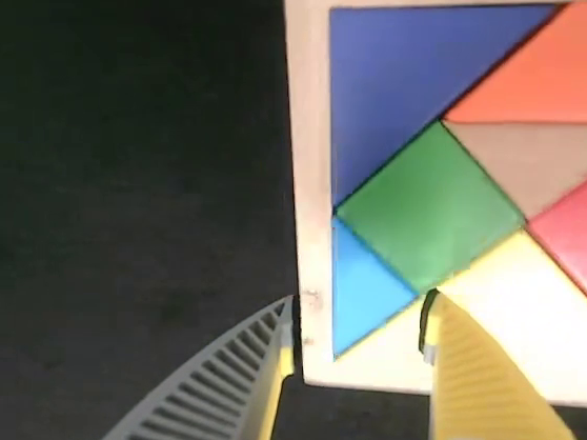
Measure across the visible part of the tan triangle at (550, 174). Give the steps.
Physical span ≈ 2.2 cm
Edges: (550, 206), (551, 123)
Span in the image = √((551 − 550)² + (206 − 123)²) = 83 px
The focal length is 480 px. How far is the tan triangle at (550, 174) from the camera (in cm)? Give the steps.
Distance = focal length × physical span / span in the image = 480 × 2.2 / 83 = 12.7 cm
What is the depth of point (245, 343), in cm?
10.9
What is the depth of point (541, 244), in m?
0.13
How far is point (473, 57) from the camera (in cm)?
11.5
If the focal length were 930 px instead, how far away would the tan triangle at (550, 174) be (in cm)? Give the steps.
Distance = focal length × physical span / span in the image = 930 × 2.2 / 83 = 24.7 cm
